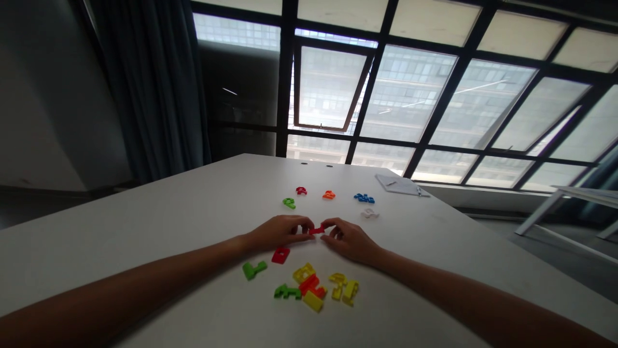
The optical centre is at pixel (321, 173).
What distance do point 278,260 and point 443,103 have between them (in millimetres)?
2160

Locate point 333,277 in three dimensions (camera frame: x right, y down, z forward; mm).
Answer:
(21, 247, 271)

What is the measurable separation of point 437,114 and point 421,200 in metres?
1.524

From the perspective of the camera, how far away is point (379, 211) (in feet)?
1.773

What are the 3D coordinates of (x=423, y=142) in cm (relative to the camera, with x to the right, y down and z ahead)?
(116.8, -47.4, 171.9)

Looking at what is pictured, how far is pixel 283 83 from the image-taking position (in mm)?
1418

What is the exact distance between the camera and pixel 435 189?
1940 millimetres

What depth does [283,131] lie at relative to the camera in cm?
163.9

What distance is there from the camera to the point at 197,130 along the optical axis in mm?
1491

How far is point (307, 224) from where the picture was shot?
35.4 centimetres

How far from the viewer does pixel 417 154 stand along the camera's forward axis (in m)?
1.829

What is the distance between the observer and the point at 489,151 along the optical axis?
1894 mm

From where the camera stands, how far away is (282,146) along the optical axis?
1706 mm

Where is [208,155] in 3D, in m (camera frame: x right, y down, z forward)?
(-1.289, -0.285, 1.730)
